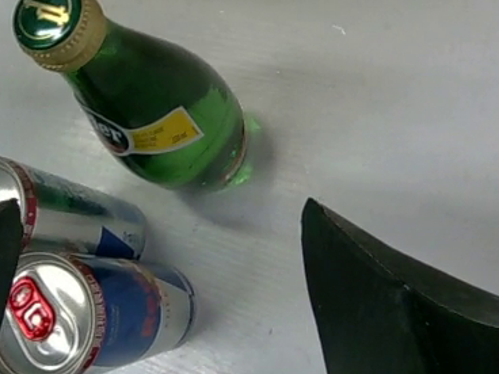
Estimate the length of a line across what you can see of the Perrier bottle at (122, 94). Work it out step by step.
Real size ≈ 4.8 cm
Edges: (92, 125), (173, 45)
Apparent size = √((173 - 92)² + (125 - 45)²) = 114 px
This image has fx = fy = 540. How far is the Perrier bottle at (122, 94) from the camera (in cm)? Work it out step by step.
Depth = focal length × real size / apparent size = 540 × 4.8 / 114 = 22.7 cm
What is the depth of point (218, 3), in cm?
35.7
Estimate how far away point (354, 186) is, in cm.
30.3
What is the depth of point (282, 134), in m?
0.323
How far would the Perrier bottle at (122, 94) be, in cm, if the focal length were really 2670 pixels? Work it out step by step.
Depth = focal length × real size / apparent size = 2670 × 4.8 / 114 = 112.4 cm
